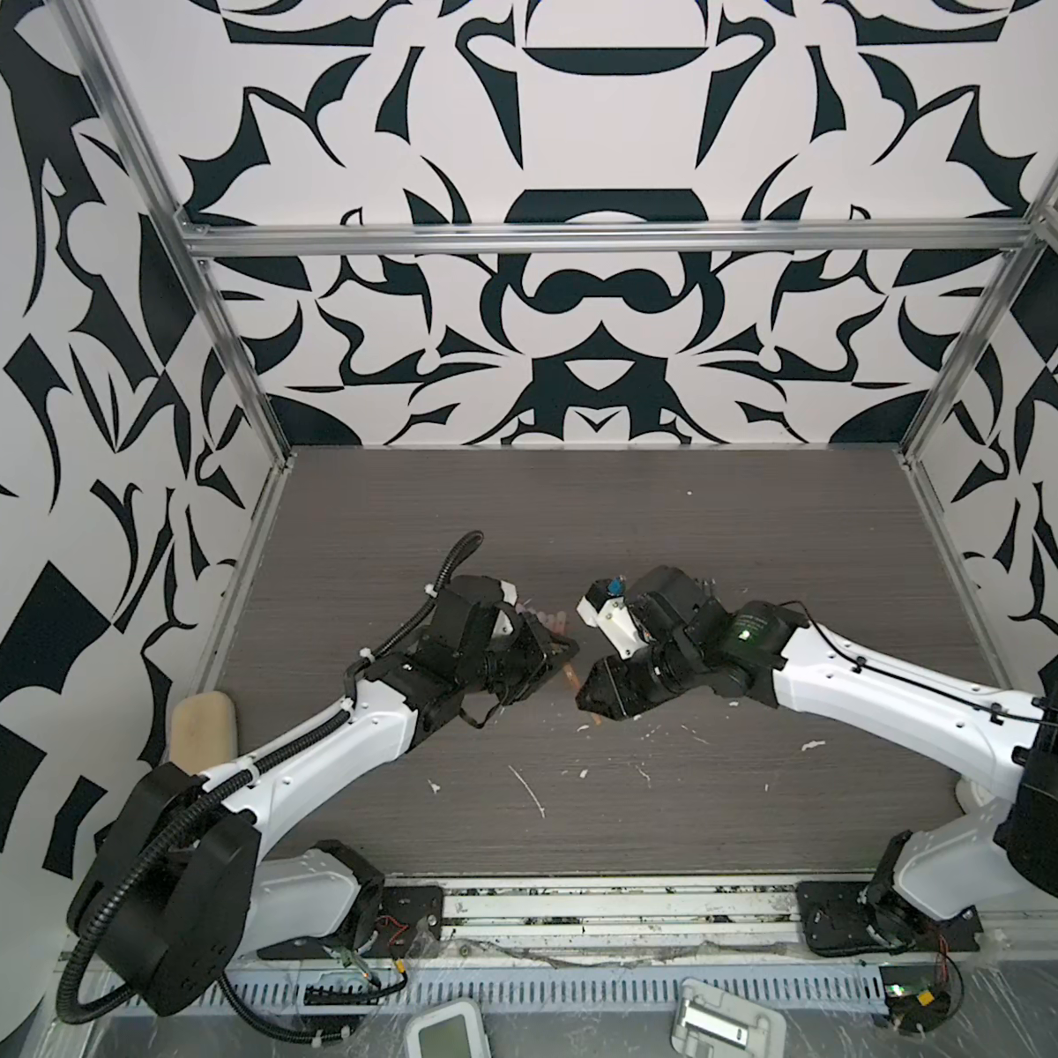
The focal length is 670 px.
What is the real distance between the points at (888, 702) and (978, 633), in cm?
66.5
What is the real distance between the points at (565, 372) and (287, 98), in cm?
54.2
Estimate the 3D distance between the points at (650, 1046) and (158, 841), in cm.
53.1
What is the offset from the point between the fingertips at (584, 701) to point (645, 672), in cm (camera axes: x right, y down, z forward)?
6.0, -5.7, -10.1
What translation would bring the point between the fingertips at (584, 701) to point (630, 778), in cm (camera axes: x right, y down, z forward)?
6.2, 12.4, 8.7
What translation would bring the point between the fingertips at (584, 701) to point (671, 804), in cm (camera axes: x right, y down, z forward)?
11.1, 14.8, 6.6
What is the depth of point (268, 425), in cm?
119.9
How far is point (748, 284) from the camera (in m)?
1.033
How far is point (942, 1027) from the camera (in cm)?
69.3
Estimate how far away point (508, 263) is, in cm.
100.1
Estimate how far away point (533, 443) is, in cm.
125.1
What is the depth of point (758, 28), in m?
0.774
